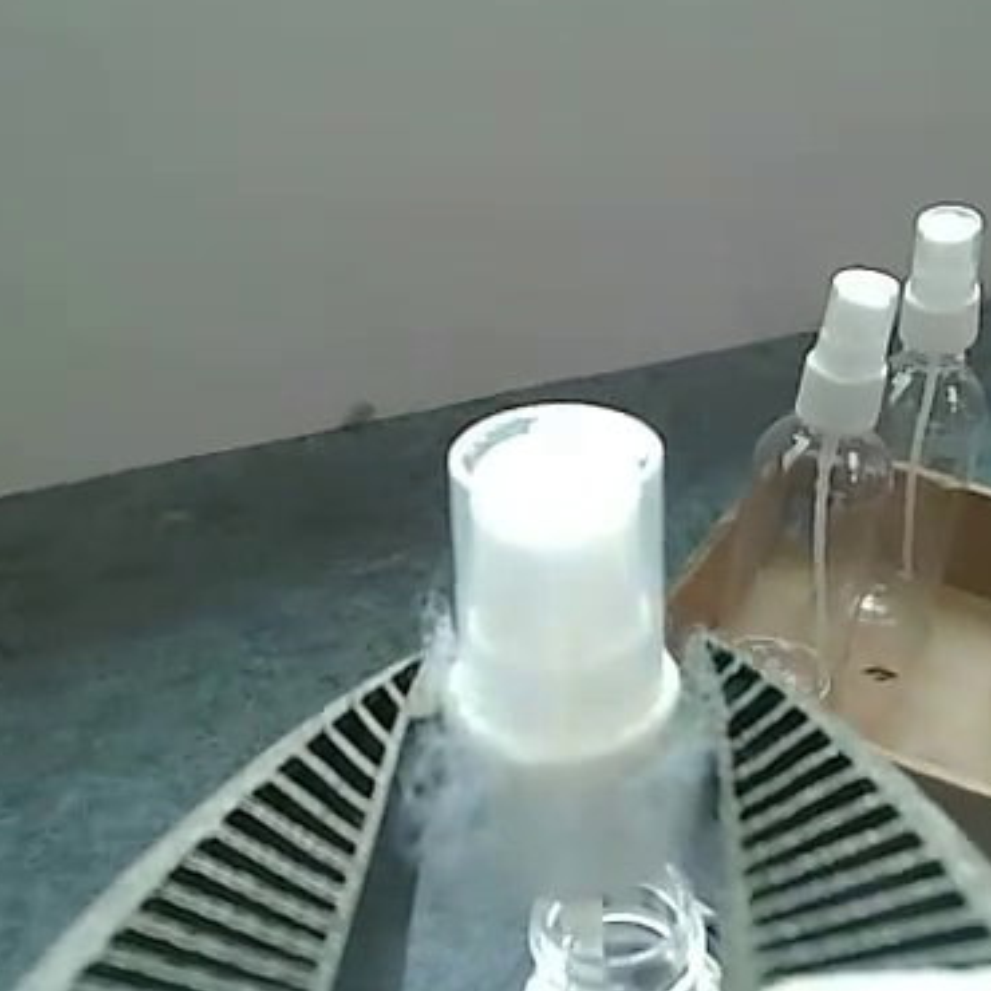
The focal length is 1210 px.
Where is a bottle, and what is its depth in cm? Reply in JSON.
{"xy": [820, 491], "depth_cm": 34.5}
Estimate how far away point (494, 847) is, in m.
0.117
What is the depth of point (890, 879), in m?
0.094
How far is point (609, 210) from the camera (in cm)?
52.7
